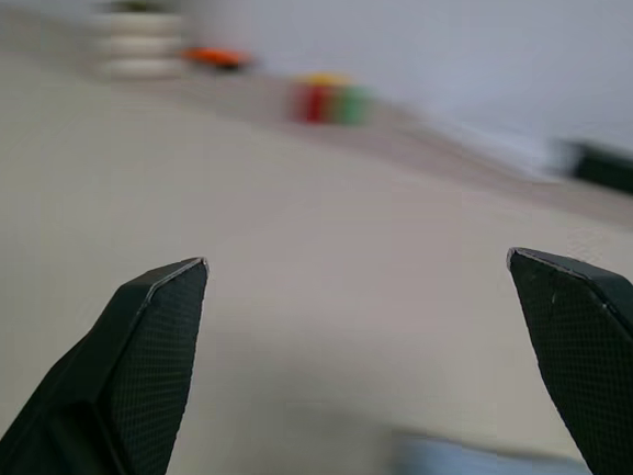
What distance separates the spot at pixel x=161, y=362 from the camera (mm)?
74 mm

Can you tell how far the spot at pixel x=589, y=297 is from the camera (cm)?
7.2 cm

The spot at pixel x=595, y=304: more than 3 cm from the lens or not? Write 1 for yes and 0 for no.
1

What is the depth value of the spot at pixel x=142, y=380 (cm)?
6.7 cm

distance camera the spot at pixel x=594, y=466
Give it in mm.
71 mm

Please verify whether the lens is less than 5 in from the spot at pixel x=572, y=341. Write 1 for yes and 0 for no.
1

